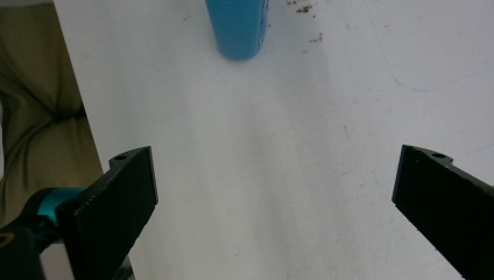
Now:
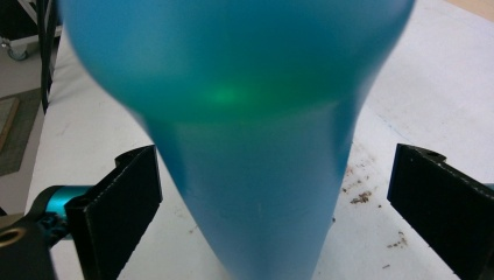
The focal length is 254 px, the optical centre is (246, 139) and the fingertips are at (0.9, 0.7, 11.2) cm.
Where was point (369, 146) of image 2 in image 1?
out of view
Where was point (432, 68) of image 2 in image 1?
out of view
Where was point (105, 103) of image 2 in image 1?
out of view
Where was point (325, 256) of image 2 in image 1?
[270, 42]
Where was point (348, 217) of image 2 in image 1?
[292, 21]
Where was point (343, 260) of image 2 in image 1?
[281, 46]
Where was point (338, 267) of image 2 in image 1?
[277, 49]
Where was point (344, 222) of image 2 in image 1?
[288, 23]
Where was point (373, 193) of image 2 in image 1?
[313, 7]
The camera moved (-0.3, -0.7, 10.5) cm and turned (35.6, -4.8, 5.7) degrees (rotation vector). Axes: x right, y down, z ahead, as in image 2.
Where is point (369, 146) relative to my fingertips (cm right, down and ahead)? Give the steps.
In image 1: out of view, so can't triangulate
Depth ~ 20.1 cm
Right of the camera = (x - centre x) * depth / focal length = (369 - 246) * 20.1 / 254 = 9.7 cm
Down from the camera = (y - centre y) * depth / focal length = (146 - 139) * 20.1 / 254 = 0.6 cm
From the fingertips = (right, down, depth) - fingertips = (9.7, 0.6, 20.1) - (0.9, 0.7, 11.2) = (8.8, -0.1, 8.9) cm
Between the fingers? no
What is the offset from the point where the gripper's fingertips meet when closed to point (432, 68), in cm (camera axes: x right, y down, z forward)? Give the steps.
In image 1: out of view, so can't triangulate
Depth ~ 25.0 cm
Right of the camera ~ 18.5 cm
Down from the camera ~ -7.1 cm
From the fingertips = (right, down, depth) - fingertips = (18.5, -7.1, 25.0) - (0.9, 0.7, 11.2) = (17.6, -7.8, 13.8) cm
Between the fingers? no
